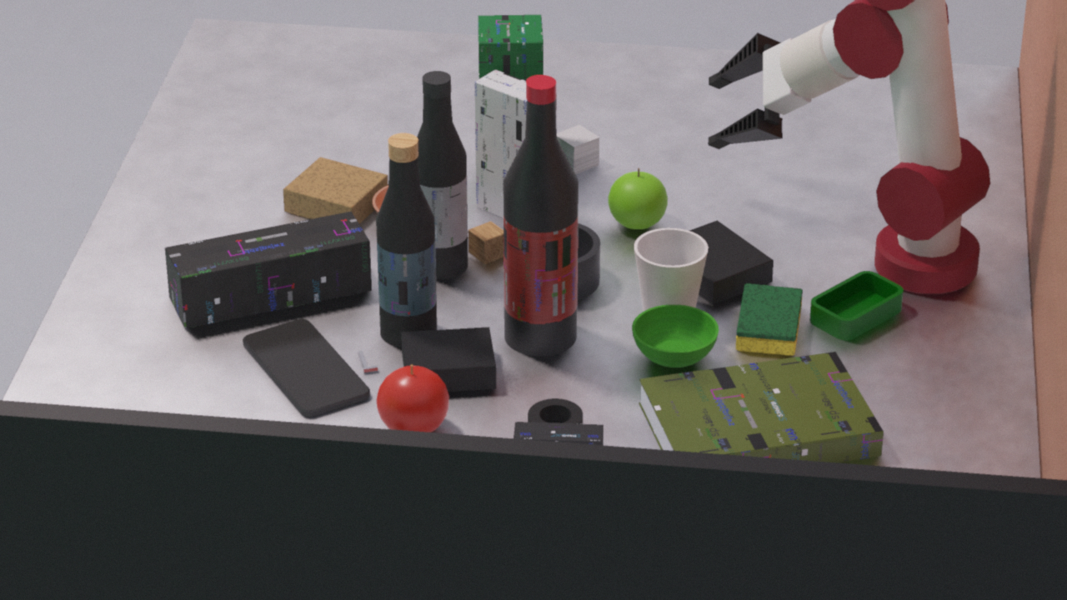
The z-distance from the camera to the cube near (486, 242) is 2.88 m.
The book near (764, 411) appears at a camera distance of 2.61 m.
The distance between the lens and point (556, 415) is 2.65 m.
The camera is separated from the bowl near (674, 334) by 2.76 m.
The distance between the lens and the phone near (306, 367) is 2.71 m.
